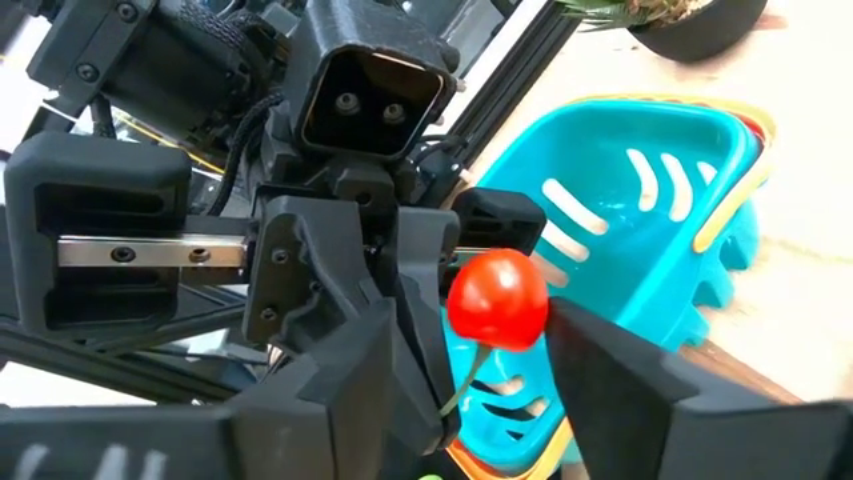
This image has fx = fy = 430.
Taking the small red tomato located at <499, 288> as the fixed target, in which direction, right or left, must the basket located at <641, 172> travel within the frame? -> Left
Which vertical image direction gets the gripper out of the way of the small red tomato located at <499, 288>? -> Down
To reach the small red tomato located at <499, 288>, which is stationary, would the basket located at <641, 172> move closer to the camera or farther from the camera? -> Closer
